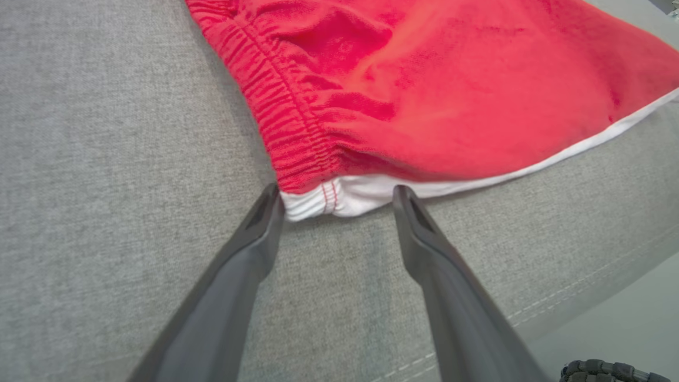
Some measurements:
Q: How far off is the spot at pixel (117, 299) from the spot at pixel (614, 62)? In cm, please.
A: 29.3 centimeters
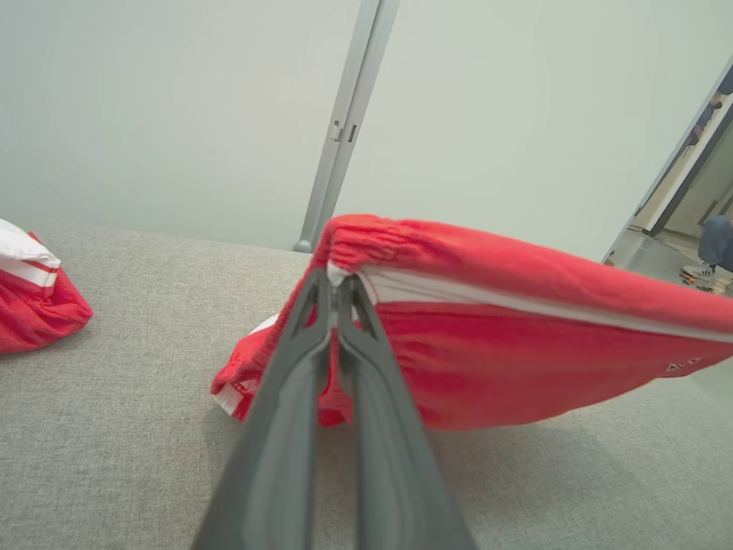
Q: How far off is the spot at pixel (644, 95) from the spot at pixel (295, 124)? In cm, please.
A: 85.3 centimeters
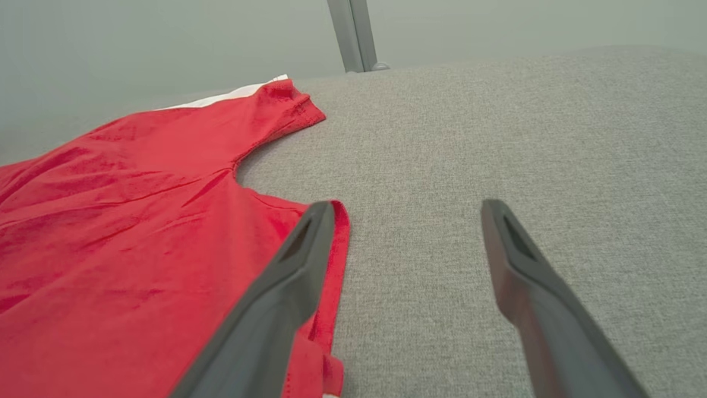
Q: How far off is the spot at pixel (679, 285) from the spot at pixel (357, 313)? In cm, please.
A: 15.2 centimeters
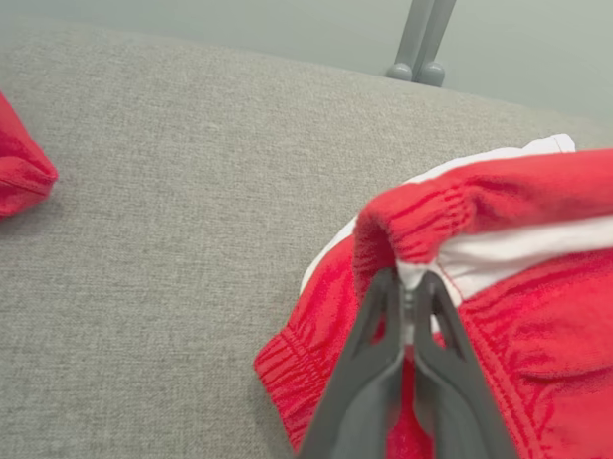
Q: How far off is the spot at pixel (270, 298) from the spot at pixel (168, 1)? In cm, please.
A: 52.6 centimeters
